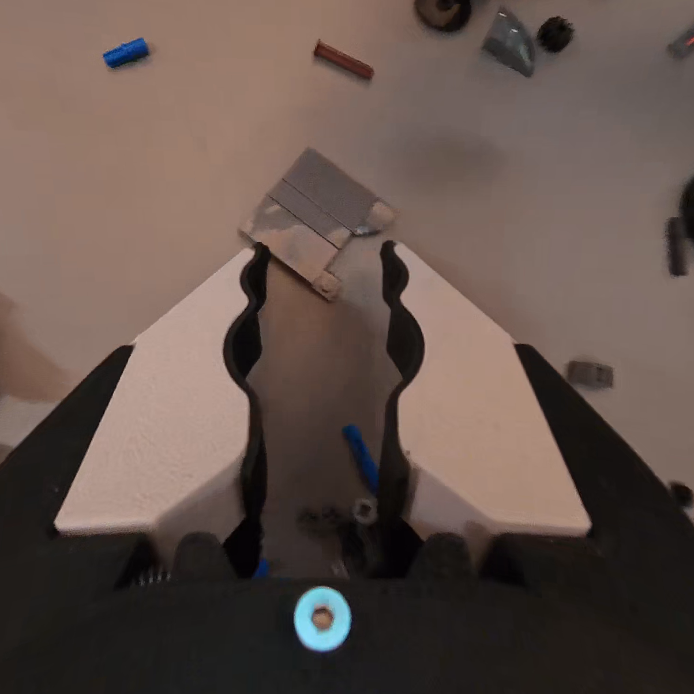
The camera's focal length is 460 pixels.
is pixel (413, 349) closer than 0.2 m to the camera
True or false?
true
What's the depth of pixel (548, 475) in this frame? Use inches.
2.8 in
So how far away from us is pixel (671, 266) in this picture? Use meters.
0.194 m
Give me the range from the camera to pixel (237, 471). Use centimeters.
7.1 cm
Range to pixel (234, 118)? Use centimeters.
16.0 cm
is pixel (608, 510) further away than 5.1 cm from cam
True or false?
true
